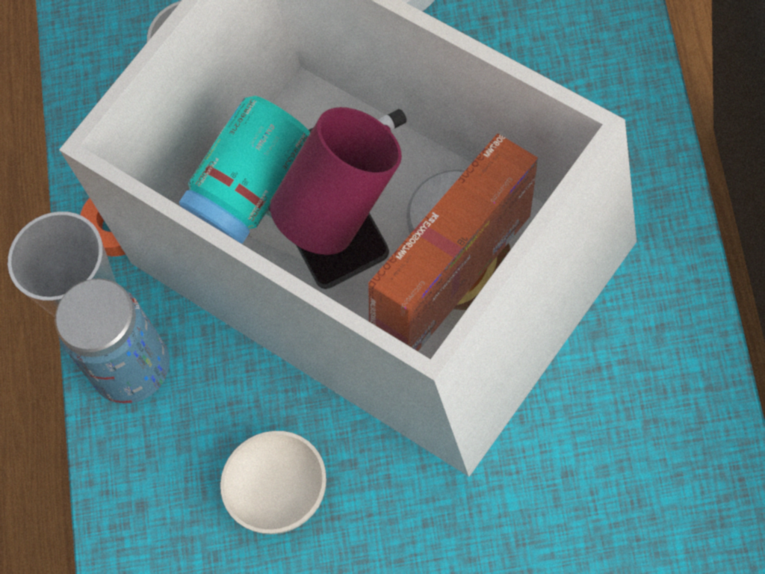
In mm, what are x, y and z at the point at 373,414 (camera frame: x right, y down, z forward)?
(-8, 110, 1713)

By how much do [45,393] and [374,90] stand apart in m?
0.982

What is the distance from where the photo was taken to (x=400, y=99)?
1784mm

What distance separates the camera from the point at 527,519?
1658 millimetres

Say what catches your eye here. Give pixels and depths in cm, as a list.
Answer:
- mug [332,187]: 158.9 cm
- jar [111,341]: 165.4 cm

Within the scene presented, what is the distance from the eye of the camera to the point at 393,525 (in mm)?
1674

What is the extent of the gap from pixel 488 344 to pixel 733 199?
107.2cm

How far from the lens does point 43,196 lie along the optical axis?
275.1 cm

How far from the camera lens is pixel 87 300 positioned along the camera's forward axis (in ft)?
5.490

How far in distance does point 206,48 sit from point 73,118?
236 millimetres

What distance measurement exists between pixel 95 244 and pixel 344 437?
0.280 meters

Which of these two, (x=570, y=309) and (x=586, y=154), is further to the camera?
(x=570, y=309)

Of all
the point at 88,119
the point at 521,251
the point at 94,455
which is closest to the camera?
the point at 521,251

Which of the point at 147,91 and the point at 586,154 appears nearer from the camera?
the point at 586,154

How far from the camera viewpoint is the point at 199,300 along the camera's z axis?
1769mm

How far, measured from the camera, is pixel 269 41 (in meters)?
1.799

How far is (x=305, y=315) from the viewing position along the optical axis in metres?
1.566

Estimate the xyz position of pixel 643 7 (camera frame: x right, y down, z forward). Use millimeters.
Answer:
(244, -260, 1847)
